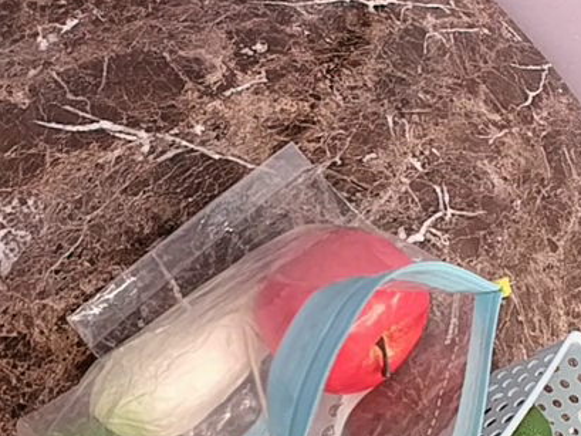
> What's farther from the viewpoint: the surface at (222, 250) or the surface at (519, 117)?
Looking at the surface at (222, 250) and the surface at (519, 117), the one further back is the surface at (519, 117).
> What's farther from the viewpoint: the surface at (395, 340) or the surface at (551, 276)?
Looking at the surface at (395, 340) and the surface at (551, 276), the one further back is the surface at (551, 276).
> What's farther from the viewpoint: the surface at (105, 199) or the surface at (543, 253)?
Looking at the surface at (105, 199) and the surface at (543, 253), the one further back is the surface at (543, 253).
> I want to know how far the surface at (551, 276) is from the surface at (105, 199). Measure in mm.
The direct distance between the surface at (551, 276) and the surface at (105, 199) works out to 387 mm.
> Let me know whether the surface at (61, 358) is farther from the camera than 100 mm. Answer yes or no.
Yes.
